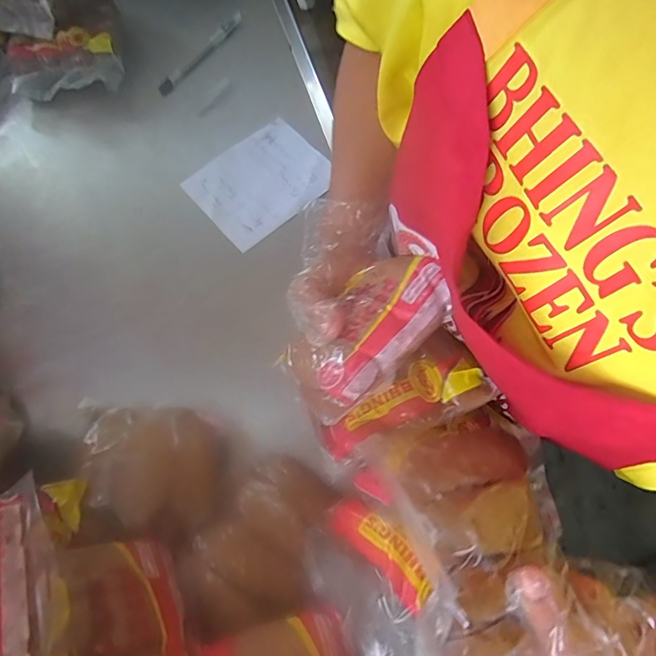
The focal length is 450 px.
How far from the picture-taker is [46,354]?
413 mm

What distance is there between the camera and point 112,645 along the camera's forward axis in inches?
9.48

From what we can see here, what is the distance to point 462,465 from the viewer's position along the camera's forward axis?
0.278 meters

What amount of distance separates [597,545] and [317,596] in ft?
3.378

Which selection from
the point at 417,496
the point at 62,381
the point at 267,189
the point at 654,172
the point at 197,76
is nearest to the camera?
the point at 654,172

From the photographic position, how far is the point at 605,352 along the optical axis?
7.78 inches

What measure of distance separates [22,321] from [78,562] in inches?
9.64

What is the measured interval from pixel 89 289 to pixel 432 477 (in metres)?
0.359

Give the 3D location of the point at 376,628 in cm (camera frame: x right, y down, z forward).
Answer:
(3.0, 18.5, 28.0)

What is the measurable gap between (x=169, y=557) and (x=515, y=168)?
0.314 metres

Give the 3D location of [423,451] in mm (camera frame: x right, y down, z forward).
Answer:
(58, 76, 279)

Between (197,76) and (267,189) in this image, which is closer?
(267,189)

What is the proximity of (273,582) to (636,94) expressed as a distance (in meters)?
0.323

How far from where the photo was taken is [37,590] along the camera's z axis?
0.241 metres

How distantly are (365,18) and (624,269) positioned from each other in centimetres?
23.4

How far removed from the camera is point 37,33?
1.580 ft

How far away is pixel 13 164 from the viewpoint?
0.474m

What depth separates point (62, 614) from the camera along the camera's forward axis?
0.787ft

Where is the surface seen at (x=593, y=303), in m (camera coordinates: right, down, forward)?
(0.112, -0.010, 0.192)

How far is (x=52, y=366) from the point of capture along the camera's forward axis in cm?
41.2

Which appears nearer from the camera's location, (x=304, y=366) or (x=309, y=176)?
(x=304, y=366)

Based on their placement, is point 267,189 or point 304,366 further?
point 267,189

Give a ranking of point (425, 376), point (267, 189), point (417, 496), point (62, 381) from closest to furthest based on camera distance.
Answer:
point (417, 496)
point (425, 376)
point (62, 381)
point (267, 189)
